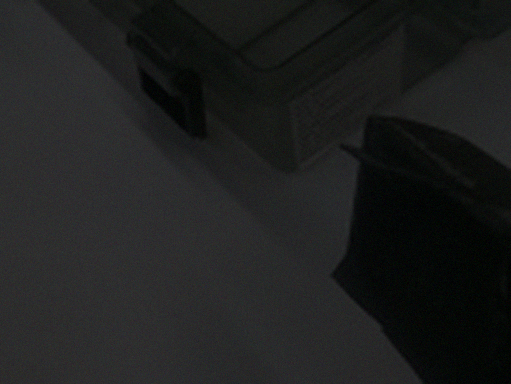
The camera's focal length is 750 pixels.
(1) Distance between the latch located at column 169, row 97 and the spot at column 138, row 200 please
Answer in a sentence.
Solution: The real-world distance between the latch located at column 169, row 97 and the spot at column 138, row 200 is approximately 3.1cm.
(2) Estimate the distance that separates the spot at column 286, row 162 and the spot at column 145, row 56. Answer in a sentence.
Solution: Taking depth into account, the spot at column 286, row 162 and the spot at column 145, row 56 are 4.6cm apart.
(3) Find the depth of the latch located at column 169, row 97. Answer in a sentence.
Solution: The depth of the latch located at column 169, row 97 is 21.1cm.
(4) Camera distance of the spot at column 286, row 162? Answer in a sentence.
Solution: The spot at column 286, row 162 has a depth from the camera of 19.8cm.
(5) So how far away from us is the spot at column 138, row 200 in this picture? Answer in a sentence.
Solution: The spot at column 138, row 200 has a depth from the camera of 20.4cm.
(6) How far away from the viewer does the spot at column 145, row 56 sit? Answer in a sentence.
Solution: The distance from the camera to the spot at column 145, row 56 is 19.5cm.
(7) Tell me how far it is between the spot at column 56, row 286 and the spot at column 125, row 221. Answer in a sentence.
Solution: The Euclidean distance from the spot at column 56, row 286 to the spot at column 125, row 221 measures 2.6cm.
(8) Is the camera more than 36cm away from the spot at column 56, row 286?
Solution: No.
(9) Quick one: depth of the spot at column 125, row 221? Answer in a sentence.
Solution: The camera depth at the spot at column 125, row 221 is 20.1cm.
